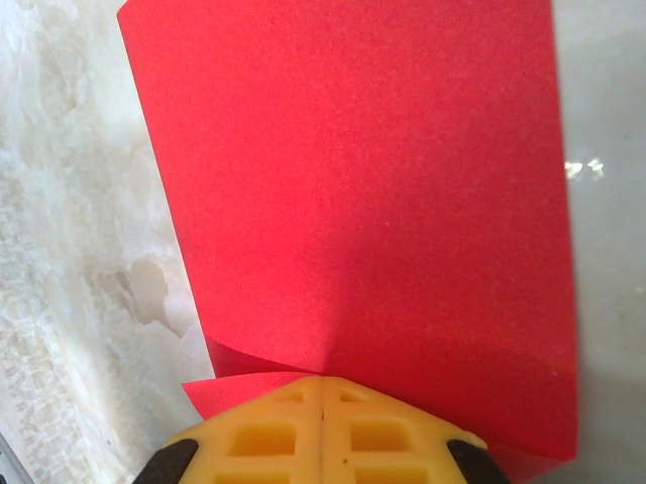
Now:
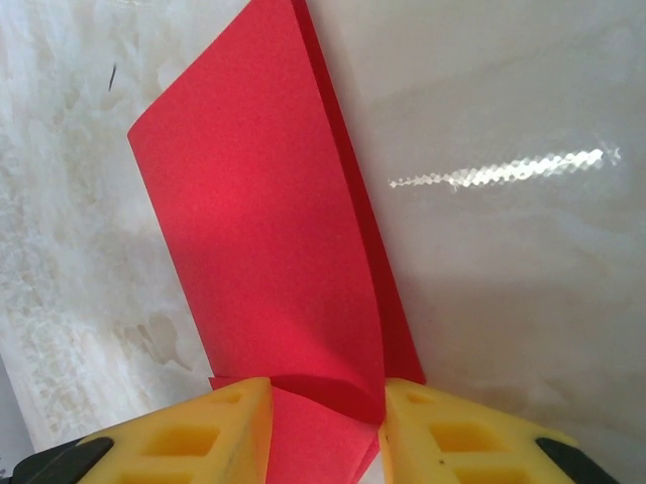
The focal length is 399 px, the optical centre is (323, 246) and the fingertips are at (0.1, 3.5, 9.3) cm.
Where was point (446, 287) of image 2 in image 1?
out of view
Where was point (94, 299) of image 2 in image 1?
[64, 235]
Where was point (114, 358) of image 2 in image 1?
[82, 308]
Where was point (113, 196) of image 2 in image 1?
[100, 101]
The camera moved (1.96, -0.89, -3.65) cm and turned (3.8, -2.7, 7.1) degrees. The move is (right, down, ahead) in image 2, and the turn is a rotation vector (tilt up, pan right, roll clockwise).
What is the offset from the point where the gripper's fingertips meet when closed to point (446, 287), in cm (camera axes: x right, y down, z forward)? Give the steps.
Match in image 1: out of view, so can't triangulate
Depth: about 8.4 cm
Right of the camera = (x - centre x) * depth / focal length = (446 - 323) * 8.4 / 399 = 2.6 cm
Down from the camera = (y - centre y) * depth / focal length = (287 - 246) * 8.4 / 399 = 0.9 cm
Offset = (right, down, depth) - fingertips = (2.6, 0.9, 8.4) - (0.1, 3.5, 9.3) = (2.5, -2.6, -0.9) cm
Between the fingers? no
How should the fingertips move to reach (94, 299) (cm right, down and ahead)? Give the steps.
Match in image 1: (64, 235)
Lens distortion: small
With the camera's turn undone = (64, 235) rotated by (-3.8, 2.7, -7.1) degrees = (91, 291)
Shift in y = 291 - 299 = -8 px, too small to triangulate
Depth: about 22.7 cm
Right of the camera: about -13.2 cm
Down from the camera: about 3.1 cm
Offset = (right, down, depth) - fingertips = (-13.2, 3.1, 22.7) - (0.1, 3.5, 9.3) = (-13.3, -0.4, 13.4) cm
Between the fingers? no
